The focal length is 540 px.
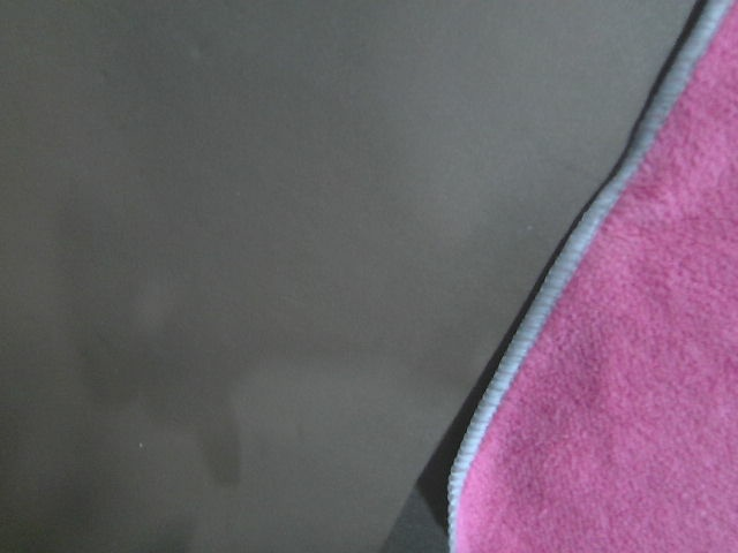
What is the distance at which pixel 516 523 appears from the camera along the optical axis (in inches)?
6.74

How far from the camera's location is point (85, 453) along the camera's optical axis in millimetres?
177

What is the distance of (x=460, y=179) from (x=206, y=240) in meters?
0.08

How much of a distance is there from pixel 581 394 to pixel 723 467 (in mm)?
51

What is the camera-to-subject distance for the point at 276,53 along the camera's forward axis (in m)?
0.16

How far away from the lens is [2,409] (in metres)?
0.18

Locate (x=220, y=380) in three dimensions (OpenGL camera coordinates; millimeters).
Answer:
(-48, -33, -173)

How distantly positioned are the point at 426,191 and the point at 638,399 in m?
0.09

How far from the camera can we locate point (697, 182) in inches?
6.21

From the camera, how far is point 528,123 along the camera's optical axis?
0.528 ft

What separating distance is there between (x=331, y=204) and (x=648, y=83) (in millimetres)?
101

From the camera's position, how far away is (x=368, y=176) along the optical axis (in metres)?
0.16

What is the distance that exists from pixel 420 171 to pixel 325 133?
3.1 cm

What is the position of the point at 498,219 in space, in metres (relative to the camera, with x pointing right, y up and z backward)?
(0.040, 0.018, -0.164)

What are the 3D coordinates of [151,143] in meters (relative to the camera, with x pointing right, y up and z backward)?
(-0.067, 0.042, -0.166)

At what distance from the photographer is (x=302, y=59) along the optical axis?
0.16 m

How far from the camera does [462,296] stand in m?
0.17
